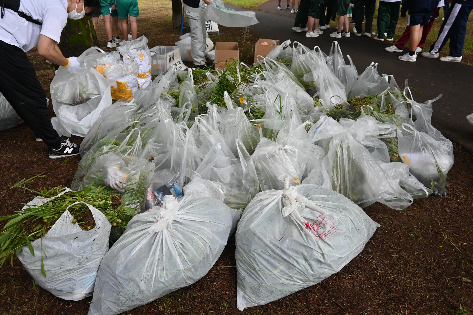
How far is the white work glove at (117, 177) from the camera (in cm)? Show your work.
Edge pixels: (117, 166), (112, 188)
True span ~ 13.9 cm
Span in the image = sqrt((117 - 112)**2 + (188 - 166)**2) = 23 px
Focal length ~ 300 px
Depth = focal length * true span / span in the image = 300 * 13.9 / 23 = 181.3 cm
